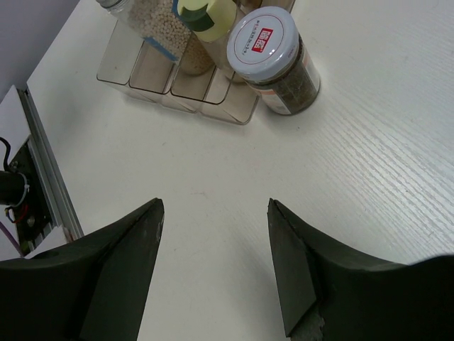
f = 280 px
the red logo L-R distance from jaws = Right by 3.6 centimetres.
approach-axis distance from fingertips to the white-lidded jar at pixel 267,52 = 13.3 centimetres.
side shift to align with the white-lidded jar at pixel 267,52 = Right by 3.7 centimetres.
the red logo range from camera = 22.4 centimetres.
